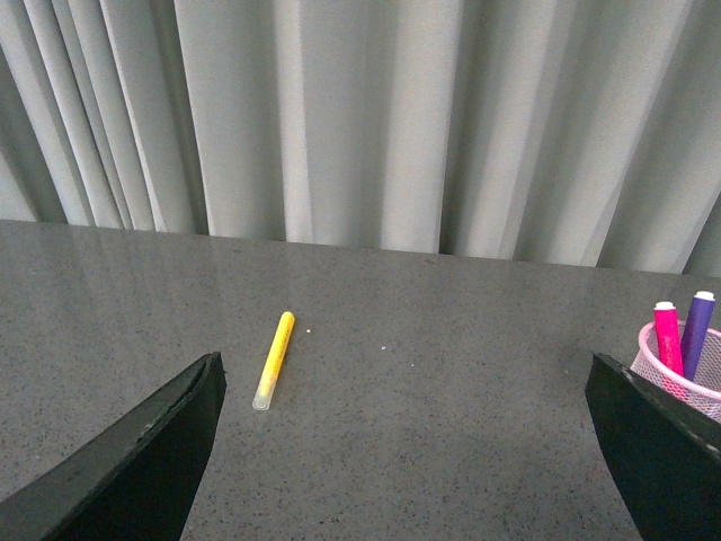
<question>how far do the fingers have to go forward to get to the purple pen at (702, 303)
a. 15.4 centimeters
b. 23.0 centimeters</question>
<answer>b</answer>
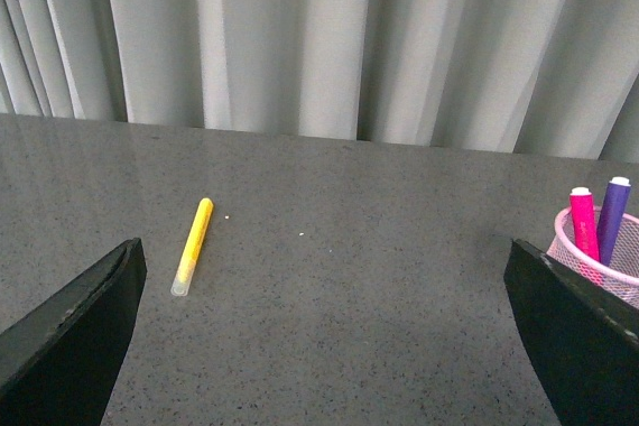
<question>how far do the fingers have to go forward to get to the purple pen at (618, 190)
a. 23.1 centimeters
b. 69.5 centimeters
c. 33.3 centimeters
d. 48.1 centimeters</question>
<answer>a</answer>
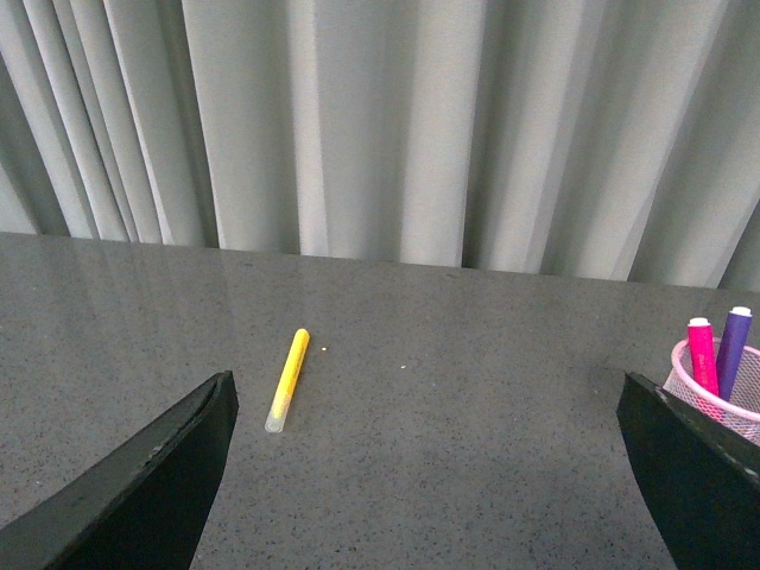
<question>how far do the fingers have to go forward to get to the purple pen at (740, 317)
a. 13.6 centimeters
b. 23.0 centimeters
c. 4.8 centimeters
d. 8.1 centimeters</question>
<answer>b</answer>
